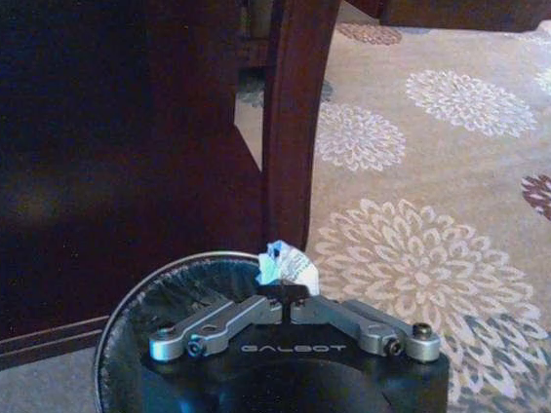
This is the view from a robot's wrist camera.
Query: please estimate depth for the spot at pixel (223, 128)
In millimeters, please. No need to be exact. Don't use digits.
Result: Eight hundred forty-eight millimetres.
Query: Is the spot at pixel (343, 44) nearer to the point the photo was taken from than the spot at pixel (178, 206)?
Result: No.
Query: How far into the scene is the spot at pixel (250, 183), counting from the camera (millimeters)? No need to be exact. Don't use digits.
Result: Seven hundred seventy-eight millimetres.
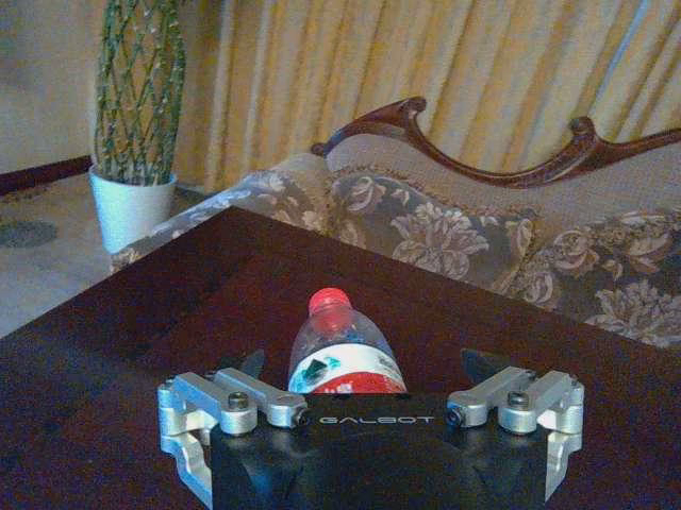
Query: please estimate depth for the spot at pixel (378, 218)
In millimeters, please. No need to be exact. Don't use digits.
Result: One thousand three hundred fifty-seven millimetres.
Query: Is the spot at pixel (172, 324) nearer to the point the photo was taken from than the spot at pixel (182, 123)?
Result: Yes.
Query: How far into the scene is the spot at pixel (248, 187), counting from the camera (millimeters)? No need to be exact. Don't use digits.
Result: One thousand one hundred seventy-nine millimetres.
